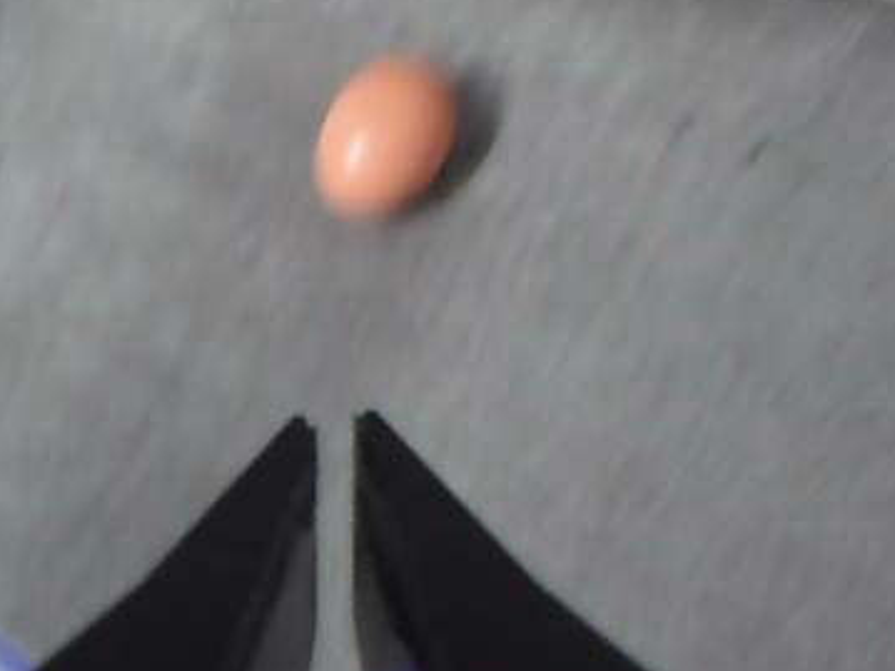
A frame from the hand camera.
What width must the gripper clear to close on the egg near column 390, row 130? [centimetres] 4 centimetres or so.
